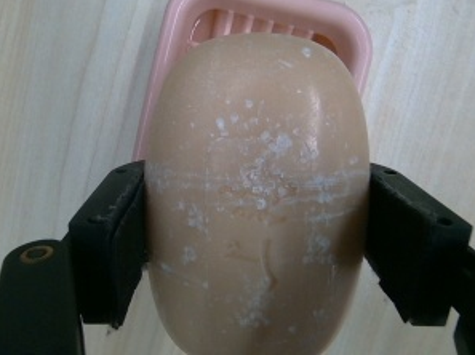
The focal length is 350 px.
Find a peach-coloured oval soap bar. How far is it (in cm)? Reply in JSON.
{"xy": [256, 154], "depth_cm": 7.3}
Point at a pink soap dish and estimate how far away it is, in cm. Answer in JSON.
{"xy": [221, 5], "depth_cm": 13.7}
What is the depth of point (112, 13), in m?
0.163
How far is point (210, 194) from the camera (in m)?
0.075
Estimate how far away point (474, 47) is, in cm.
16.6
